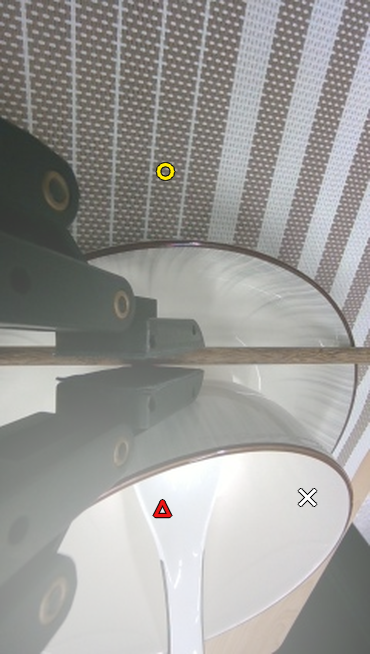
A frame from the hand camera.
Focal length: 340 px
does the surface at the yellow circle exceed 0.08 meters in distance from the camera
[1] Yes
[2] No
[1] Yes
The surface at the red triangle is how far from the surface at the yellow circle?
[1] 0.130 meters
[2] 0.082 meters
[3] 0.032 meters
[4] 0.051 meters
[1] 0.130 meters
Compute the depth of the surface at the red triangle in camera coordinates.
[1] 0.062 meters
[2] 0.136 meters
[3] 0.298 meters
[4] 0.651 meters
[2] 0.136 meters
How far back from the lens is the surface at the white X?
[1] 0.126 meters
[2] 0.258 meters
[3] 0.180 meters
[1] 0.126 meters
